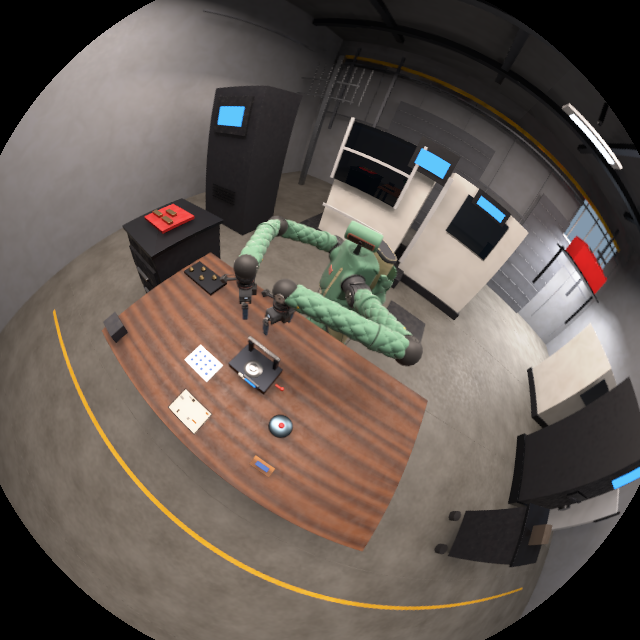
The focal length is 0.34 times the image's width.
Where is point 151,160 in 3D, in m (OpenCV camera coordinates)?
(-2.818, -2.668, 2.128)

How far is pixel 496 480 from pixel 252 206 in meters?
5.162

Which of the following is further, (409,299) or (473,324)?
(473,324)

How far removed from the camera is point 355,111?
12.820 feet

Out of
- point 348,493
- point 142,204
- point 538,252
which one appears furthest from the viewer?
point 538,252

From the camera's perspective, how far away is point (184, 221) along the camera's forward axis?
1228 millimetres

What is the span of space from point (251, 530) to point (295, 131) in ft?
25.124

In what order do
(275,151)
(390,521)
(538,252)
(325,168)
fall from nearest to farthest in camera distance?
1. (390,521)
2. (275,151)
3. (538,252)
4. (325,168)

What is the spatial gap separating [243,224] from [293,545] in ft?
12.298

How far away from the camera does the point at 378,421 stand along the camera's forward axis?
1017 mm

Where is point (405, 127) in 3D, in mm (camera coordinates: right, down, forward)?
(2121, -4775, 3575)

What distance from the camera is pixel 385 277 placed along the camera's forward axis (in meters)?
1.270

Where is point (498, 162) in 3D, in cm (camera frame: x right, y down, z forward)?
(433.6, -382.6, 296.4)

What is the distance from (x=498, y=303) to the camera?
4.519 meters

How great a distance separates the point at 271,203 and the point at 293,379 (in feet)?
9.930

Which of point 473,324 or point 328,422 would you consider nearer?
point 328,422

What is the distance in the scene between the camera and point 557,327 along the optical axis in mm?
4018

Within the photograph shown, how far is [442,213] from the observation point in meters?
2.406

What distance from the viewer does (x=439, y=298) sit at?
3208 millimetres

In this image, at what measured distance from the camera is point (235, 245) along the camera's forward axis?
2817 millimetres

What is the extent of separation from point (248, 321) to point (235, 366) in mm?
303

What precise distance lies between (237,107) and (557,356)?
681.3 cm

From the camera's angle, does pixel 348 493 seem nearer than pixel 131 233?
Yes
